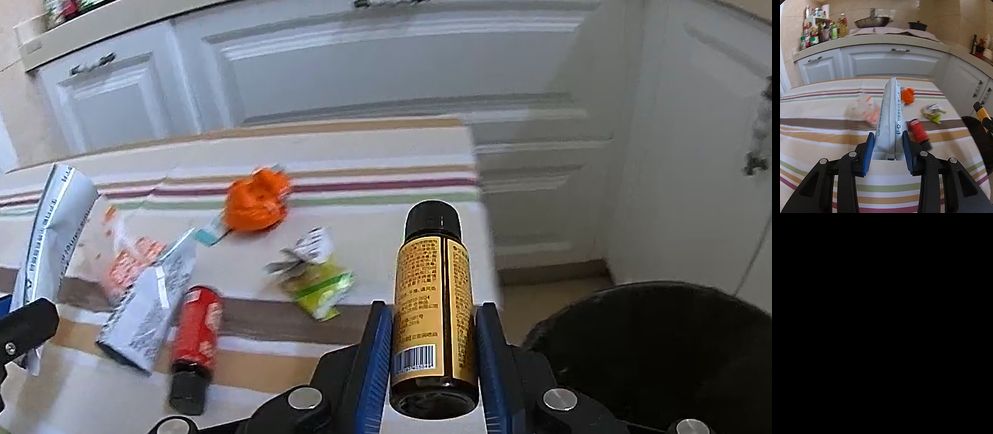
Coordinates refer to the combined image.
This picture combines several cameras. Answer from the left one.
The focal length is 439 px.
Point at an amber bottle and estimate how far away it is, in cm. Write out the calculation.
Pixel: (434, 297)
Edge pixels: (394, 310), (474, 310)
Size in the image = 474 - 394 = 80 px
Actual size ≈ 2.2 cm
Distance = focal length × actual size / size in the image = 439 × 2.2 / 80 = 12.1 cm
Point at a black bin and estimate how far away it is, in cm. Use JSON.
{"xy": [704, 362], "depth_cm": 30.6}
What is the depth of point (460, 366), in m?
0.104
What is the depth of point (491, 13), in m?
0.640
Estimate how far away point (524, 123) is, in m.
0.762
